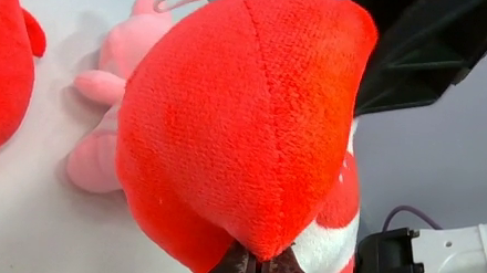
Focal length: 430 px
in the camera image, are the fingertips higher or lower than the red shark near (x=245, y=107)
Lower.
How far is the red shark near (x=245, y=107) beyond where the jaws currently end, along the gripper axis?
About 0.7 cm.
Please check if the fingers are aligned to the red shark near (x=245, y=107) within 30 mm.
No.
